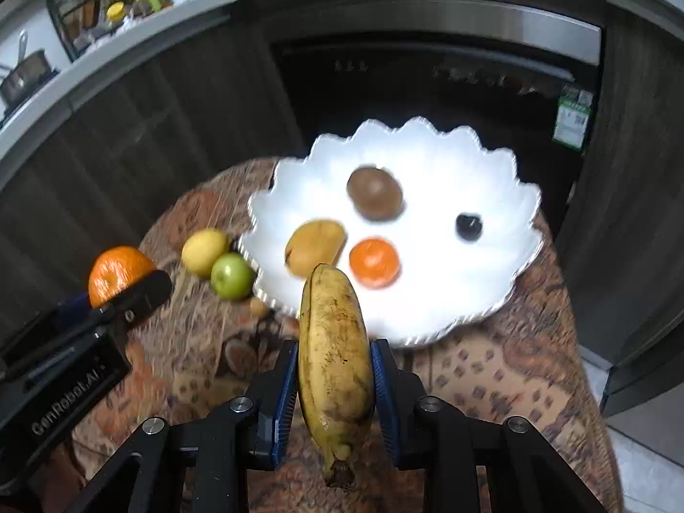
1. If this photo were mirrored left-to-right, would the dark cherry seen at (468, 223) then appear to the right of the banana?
no
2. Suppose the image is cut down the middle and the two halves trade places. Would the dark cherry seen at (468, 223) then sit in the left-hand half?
yes
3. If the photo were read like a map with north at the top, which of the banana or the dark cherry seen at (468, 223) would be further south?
the banana
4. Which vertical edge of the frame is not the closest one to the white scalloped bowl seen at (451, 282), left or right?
left
